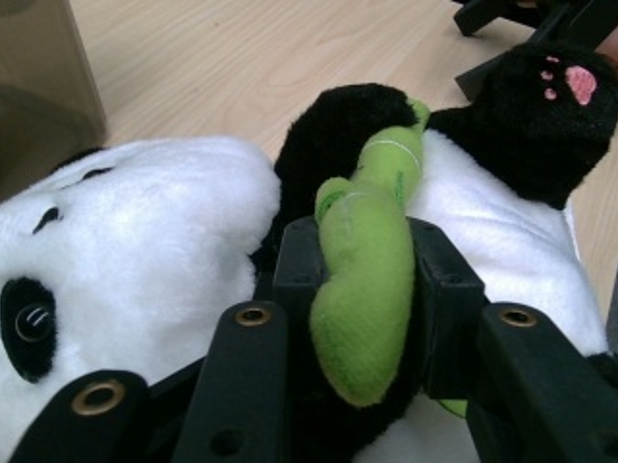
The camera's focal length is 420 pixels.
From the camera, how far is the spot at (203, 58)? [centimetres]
~33.6cm
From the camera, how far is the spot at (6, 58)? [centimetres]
~19.2cm
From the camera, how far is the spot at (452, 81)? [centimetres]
~33.1cm
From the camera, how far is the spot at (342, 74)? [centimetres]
~33.1cm
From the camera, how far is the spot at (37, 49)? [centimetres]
~20.5cm
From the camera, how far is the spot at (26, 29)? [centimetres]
~19.5cm
